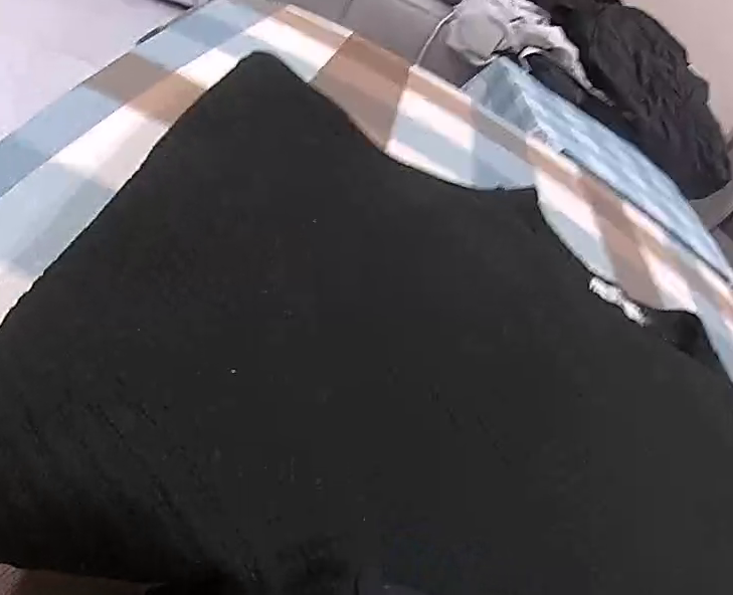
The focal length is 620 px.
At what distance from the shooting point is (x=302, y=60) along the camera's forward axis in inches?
17.87

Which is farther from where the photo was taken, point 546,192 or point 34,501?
point 546,192

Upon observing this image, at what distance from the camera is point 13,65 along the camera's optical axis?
1312mm

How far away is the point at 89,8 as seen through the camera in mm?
1757

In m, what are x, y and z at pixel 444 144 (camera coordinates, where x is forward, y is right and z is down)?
(0.465, 0.061, -0.118)

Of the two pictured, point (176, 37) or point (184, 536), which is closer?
point (184, 536)

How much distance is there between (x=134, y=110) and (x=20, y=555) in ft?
0.864

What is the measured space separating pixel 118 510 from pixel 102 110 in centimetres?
25.8

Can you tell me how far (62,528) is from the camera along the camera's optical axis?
3.54 inches

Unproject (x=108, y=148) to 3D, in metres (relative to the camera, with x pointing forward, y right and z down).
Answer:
(0.267, -0.118, -0.073)

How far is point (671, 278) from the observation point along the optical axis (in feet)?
1.792

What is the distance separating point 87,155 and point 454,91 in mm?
422

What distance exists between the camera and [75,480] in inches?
3.65

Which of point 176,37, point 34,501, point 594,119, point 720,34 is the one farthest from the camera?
point 720,34

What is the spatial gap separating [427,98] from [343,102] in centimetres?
13.6

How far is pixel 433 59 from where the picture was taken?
1834mm

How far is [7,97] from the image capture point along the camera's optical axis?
1200 millimetres

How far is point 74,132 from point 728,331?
58.4 cm

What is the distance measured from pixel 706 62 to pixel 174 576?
306.8cm

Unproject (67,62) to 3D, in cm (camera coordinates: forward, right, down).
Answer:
(143.0, -76.0, -65.0)

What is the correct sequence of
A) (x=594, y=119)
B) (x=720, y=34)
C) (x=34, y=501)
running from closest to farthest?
(x=34, y=501), (x=594, y=119), (x=720, y=34)

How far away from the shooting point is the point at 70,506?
91mm

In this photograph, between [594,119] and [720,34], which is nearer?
[594,119]
